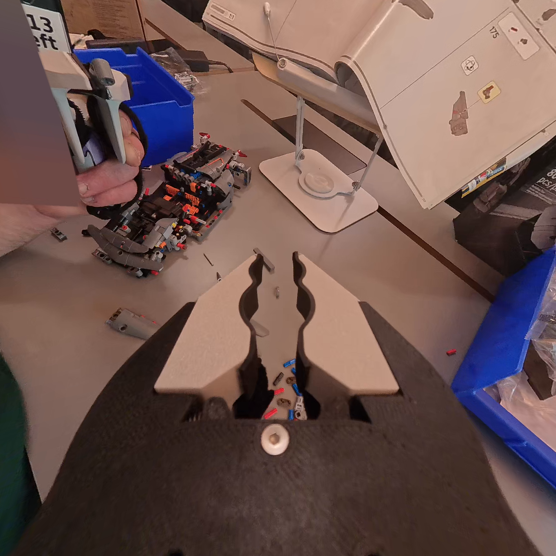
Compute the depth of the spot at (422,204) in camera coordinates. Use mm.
307 mm.
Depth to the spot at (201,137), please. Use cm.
41.2 cm.
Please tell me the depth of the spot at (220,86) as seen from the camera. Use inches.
25.5 in.
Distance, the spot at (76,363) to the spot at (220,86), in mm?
742 mm.
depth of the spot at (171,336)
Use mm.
78 mm.
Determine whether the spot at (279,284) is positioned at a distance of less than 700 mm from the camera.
Yes.
